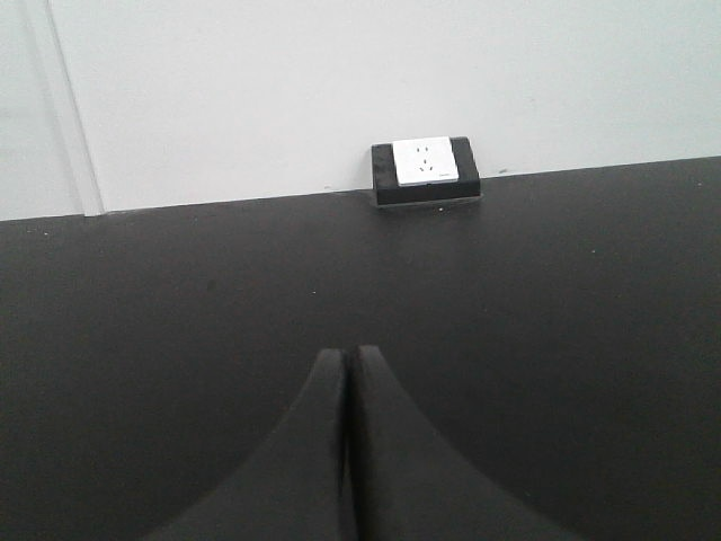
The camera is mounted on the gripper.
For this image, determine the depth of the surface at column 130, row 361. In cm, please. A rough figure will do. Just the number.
45
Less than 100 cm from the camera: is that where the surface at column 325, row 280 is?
yes
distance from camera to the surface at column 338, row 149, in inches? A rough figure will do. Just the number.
33
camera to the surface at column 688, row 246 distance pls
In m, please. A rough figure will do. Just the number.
0.57
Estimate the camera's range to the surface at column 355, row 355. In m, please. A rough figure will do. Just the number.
0.11
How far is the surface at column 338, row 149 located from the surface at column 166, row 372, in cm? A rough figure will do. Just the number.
50
